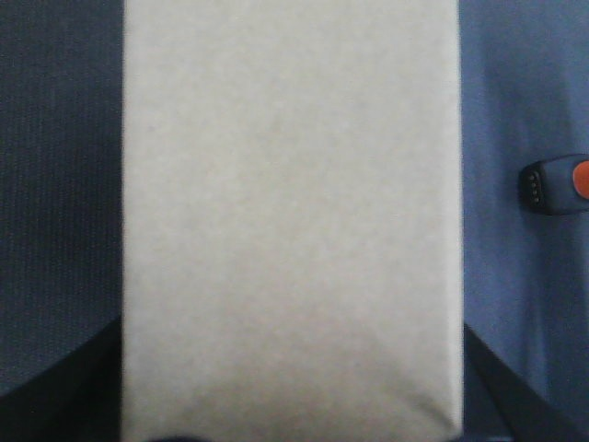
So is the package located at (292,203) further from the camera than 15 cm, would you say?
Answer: nope
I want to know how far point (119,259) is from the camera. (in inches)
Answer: 8.6 in
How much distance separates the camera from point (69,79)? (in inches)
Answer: 9.4 in
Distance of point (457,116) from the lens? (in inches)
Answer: 3.0 in
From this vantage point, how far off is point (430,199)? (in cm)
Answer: 7.5 cm
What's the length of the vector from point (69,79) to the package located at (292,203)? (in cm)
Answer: 20.9 cm
